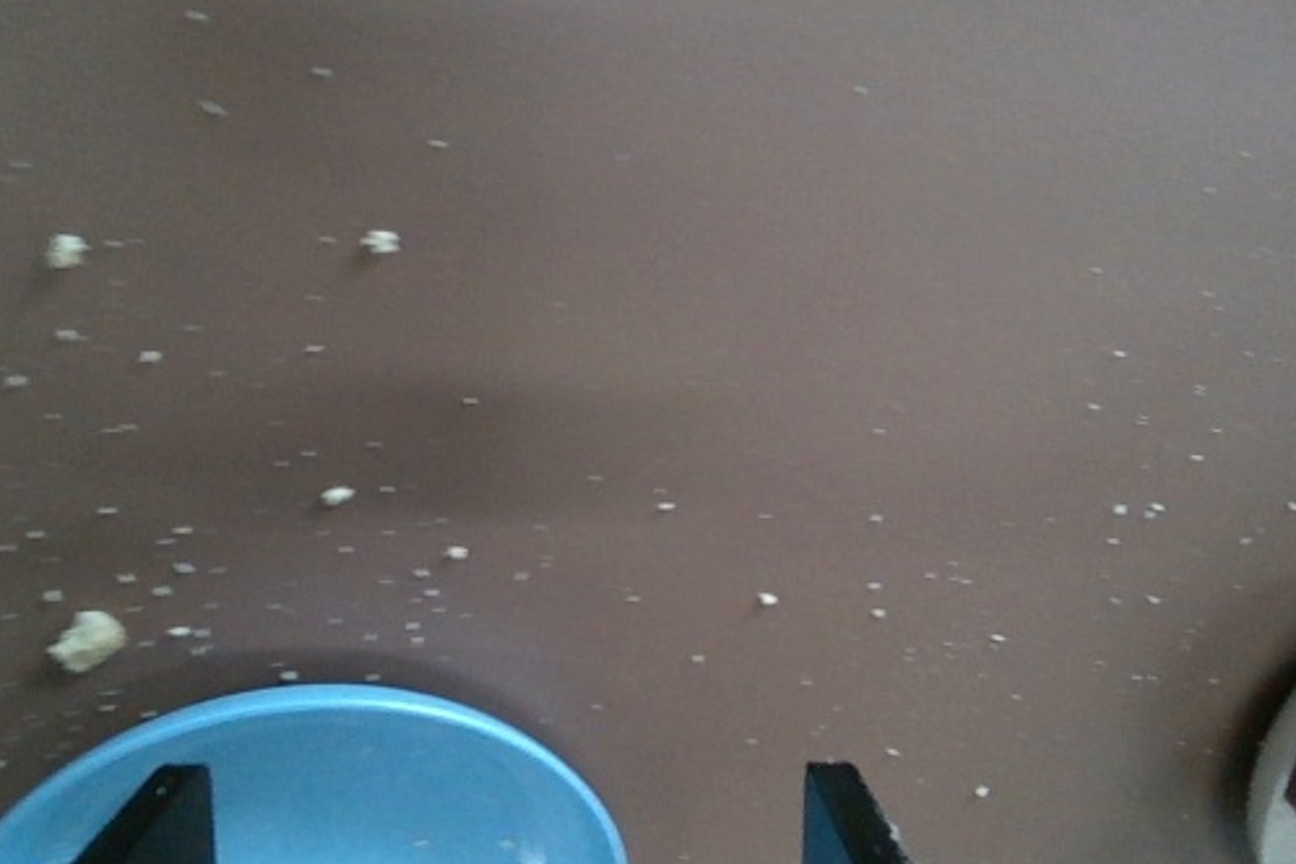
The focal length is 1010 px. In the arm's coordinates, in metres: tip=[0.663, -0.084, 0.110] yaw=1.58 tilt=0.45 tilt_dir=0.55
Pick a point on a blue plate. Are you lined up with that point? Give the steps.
Blue plate: pixel (420, 862)
Going straight down, the gripper lands at: (427, 447)
Gap right in the picture ≈ -0.016 m
Gap up in the picture ≈ -0.144 m
Picture right, in the arm's axes = (cos(yaw), sin(yaw)) = (cos(1.58), sin(1.58)) = (-0.009, 1.000)
Picture up, in the arm's axes = (-sin(yaw), cos(yaw)) = (-1.000, -0.009)
Move = gap right × picture right + gap up × picture up = -0.016 × (-0.009, 1.000) + (-0.144) × (-1.000, -0.009) = (0.144, -0.015) m
Target = tip + move = (0.663, -0.084) + (0.144, -0.015) = (0.807, -0.099) m
Distance to move = √(0.144² + (-0.015)²) = 0.145 m
Lined up (within 0.02 m)? 0.145 ≥ 0.02, so no
